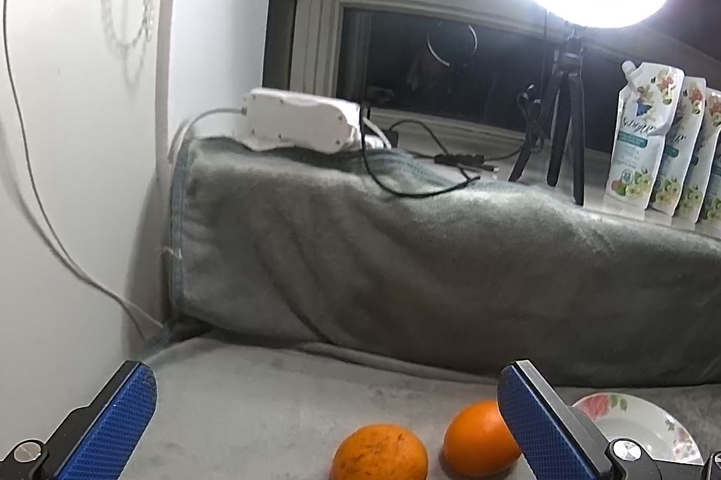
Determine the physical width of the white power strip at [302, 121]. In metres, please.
The white power strip at [302, 121] has a width of 0.056m.
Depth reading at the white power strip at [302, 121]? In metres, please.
Seen from the camera, the white power strip at [302, 121] lies at a depth of 0.404m.
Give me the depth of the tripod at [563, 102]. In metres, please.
Looking through the camera, the tripod at [563, 102] is about 0.426m away.
